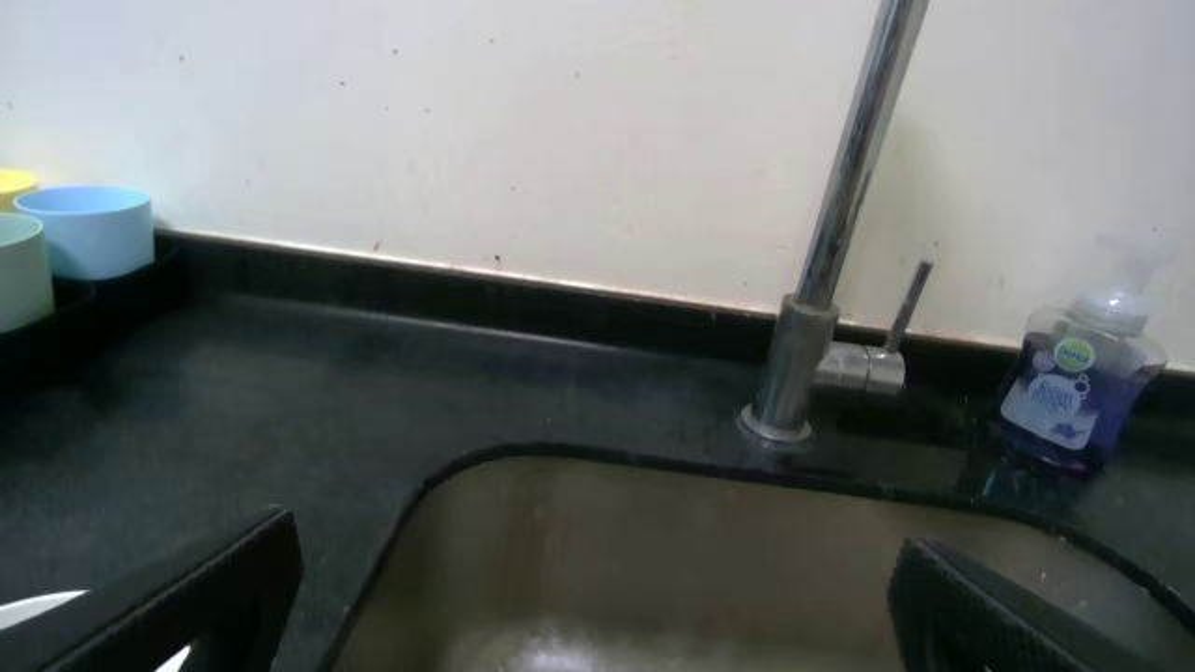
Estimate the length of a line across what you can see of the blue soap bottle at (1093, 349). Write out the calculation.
Real size ≈ 13.1 cm
Opposite edges: (1049, 462), (1135, 245)
Size in the image = √((1135 - 1049)² + (462 - 245)²) = 233 px
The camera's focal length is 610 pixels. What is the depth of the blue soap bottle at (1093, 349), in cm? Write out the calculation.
Depth = focal length × real size / size in the image = 610 × 13.1 / 233 = 34.3 cm
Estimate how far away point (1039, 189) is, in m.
0.383
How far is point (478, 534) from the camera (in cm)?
29.8
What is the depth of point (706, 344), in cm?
41.9
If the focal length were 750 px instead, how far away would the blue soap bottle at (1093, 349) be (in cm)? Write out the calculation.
Depth = focal length × real size / size in the image = 750 × 13.1 / 233 = 42.2 cm
